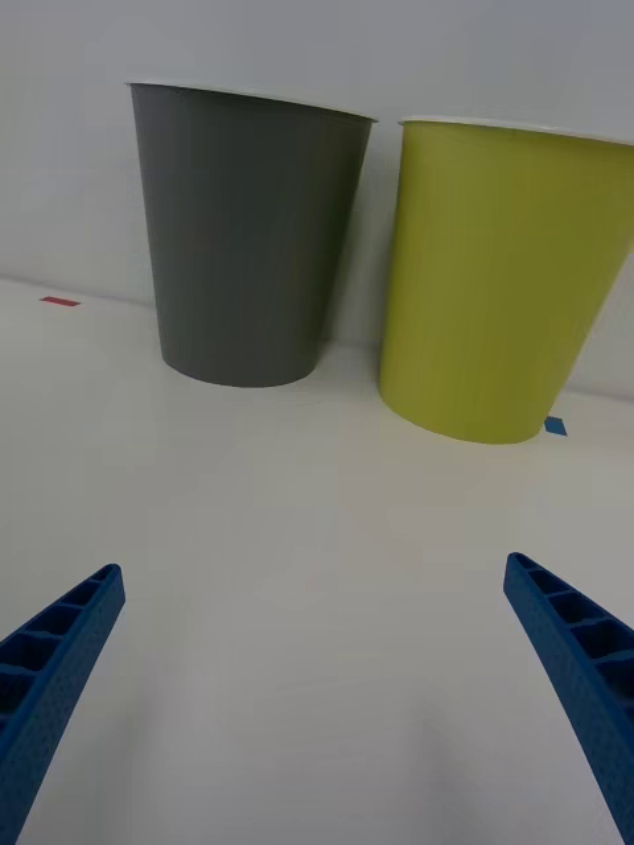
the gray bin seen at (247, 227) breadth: 6.5 inches
